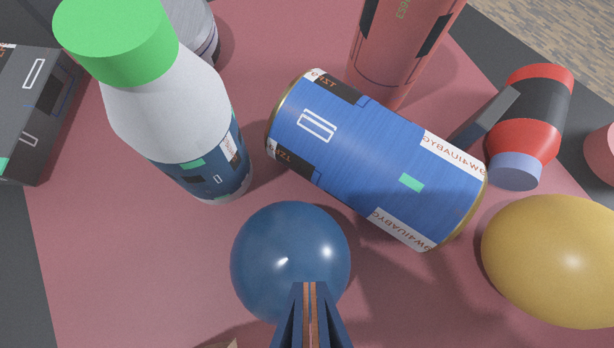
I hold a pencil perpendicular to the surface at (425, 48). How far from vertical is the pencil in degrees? 90
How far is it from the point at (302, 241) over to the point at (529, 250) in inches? 4.6
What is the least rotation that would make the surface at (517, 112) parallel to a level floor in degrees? 50
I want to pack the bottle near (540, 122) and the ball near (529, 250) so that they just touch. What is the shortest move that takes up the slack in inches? 0.4
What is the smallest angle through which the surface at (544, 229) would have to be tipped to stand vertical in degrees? 40
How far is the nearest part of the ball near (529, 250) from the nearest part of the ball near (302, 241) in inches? 3.3
